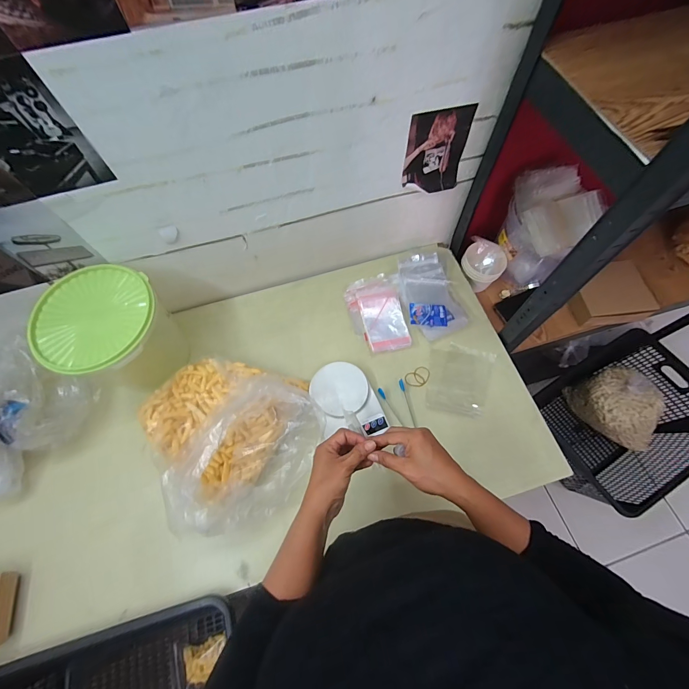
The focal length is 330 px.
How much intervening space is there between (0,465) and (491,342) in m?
1.023

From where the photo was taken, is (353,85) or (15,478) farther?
(15,478)

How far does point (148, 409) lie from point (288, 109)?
0.587 m

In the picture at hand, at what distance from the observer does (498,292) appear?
898mm

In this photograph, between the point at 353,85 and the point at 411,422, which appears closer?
the point at 353,85

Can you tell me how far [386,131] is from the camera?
0.554 metres

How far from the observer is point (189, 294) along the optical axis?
2.437ft

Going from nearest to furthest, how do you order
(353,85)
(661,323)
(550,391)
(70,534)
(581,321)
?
1. (353,85)
2. (70,534)
3. (581,321)
4. (661,323)
5. (550,391)

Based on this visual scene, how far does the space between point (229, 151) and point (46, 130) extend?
0.226m

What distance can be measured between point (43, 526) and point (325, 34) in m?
0.974

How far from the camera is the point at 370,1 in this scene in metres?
0.395

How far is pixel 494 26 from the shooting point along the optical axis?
17.61 inches

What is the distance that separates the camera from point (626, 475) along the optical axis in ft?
4.172

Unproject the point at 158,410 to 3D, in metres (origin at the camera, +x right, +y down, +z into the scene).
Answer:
(-0.370, 0.131, 0.652)

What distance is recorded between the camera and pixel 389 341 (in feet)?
2.459

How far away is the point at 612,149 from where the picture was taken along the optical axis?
0.396 meters

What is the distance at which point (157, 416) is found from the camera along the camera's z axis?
647 mm

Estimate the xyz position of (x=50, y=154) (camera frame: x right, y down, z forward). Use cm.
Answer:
(-39.9, -25.7, 44.5)

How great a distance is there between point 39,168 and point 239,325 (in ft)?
1.426

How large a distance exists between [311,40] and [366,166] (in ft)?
0.710

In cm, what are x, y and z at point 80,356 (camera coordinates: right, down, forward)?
(-46.6, 2.1, 58.0)

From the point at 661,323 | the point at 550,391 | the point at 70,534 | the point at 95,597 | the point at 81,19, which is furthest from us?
the point at 550,391
